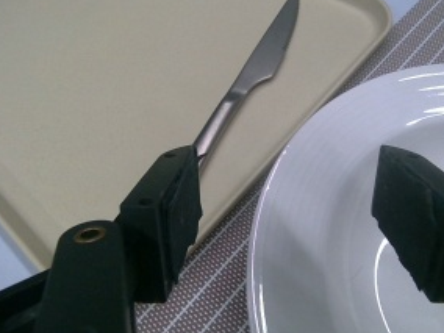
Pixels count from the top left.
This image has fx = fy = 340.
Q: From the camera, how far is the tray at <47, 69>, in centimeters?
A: 24.9 cm, roughly.
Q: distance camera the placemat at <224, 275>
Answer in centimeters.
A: It's about 16.4 cm away.
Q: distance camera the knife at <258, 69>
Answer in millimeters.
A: The knife at <258, 69> sits about 219 mm away.
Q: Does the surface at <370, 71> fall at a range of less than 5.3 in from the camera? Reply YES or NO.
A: NO
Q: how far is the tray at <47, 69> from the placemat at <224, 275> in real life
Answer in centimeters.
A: Somewhere around 19.1 cm.
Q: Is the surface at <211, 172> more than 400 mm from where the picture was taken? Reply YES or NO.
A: NO
